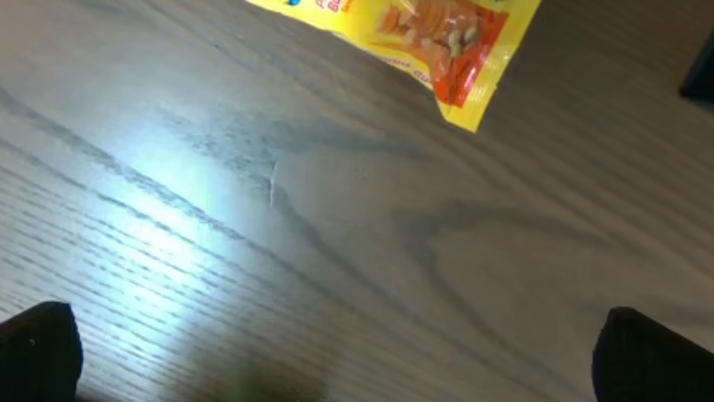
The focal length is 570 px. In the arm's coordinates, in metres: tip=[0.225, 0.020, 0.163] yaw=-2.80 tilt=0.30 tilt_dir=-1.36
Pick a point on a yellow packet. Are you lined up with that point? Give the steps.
Yellow packet: at (446, 37)
Where the gripper would land: (317, 149)
Gap right in the image ~ 0.050 m
Gap up in the image ~ 0.052 m
Image right, in the arm's axes = (cos(yaw), sin(yaw)) = (cos(-2.80), sin(-2.80)) = (-0.942, -0.335)
Image up, in the arm's axes = (-sin(yaw), cos(yaw)) = (0.335, -0.942)
Move = gap right * image right + gap up * image up = 0.050 * (-0.942, -0.335) + 0.052 * (0.335, -0.942) = (-0.030, -0.066) m
New position = tip + move = (0.225, 0.020) + (-0.030, -0.066) = (0.195, -0.046) m
Distance to move = sqrt((-0.030)**2 + (-0.066)**2) = 0.072 m
Lined up (within 0.02 m)? 0.072 >= 0.02, so no
